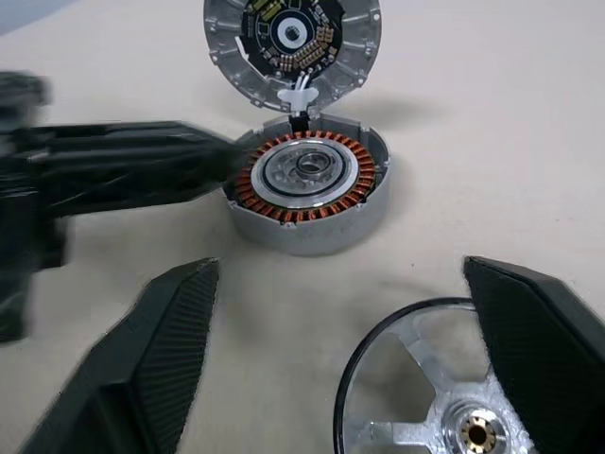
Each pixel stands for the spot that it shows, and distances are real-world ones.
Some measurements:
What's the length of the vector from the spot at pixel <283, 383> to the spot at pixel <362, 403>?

roughly 1.3 in

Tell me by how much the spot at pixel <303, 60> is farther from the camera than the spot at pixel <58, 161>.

Around 3.6 in, I think.

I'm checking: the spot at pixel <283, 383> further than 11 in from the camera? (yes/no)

no

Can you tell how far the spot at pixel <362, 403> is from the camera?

5.8 in, roughly.

